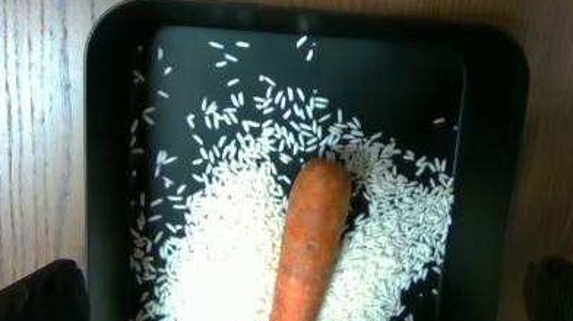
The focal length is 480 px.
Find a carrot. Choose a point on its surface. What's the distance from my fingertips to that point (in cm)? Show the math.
Where the fingertips would meet: pixel (299, 283), depth ~ 9.5 cm
Carrot: pixel (307, 261), depth ~ 22.2 cm
Ahead = object depth - fingertip depth = 22.2 - 9.5 = 12.7 cm
Right of the fingertips ~ 0.3 cm
Down from the fingertips ~ 3.5 cm
Distance = sqrt(ahead**2 + right**2 + down**2) = sqrt(12.7**2 + 0.3**2 + 3.5**2) = 13.2 cm
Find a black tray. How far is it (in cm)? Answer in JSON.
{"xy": [110, 145], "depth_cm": 20.5}
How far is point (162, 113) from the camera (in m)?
0.226
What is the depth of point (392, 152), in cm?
24.6
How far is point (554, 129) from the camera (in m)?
0.261
